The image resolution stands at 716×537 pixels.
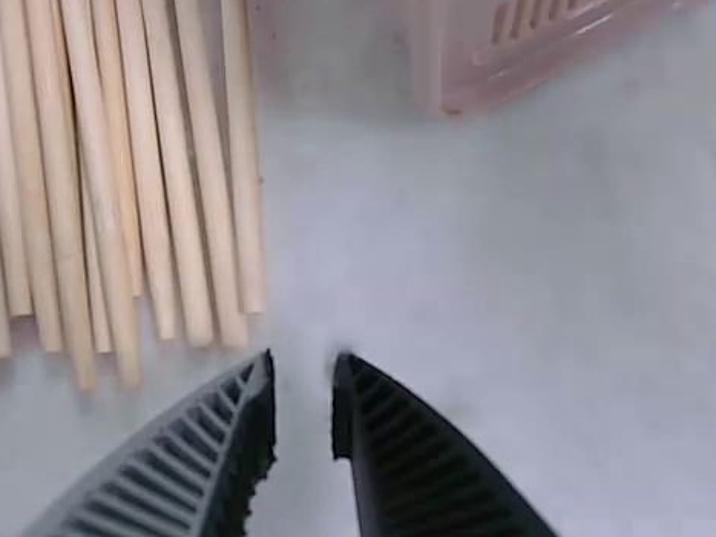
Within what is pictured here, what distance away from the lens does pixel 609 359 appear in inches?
6.40

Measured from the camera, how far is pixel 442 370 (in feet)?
0.537

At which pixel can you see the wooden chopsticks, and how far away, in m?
(86,112), 0.159 m

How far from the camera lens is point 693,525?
0.531 ft

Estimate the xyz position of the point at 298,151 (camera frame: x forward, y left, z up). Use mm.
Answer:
(166, 14, 28)

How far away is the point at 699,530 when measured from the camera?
0.162 metres

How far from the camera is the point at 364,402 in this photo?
0.121 meters

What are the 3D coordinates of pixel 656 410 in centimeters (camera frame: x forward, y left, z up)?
(16.2, -6.6, -3.1)

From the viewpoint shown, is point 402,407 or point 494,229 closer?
point 402,407

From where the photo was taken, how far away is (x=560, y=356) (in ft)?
0.535

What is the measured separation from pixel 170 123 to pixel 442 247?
70 millimetres

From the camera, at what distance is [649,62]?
164 mm

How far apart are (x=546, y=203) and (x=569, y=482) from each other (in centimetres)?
6.3

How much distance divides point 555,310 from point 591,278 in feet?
0.035

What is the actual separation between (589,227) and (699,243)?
2.4cm

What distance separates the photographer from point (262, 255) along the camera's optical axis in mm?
163
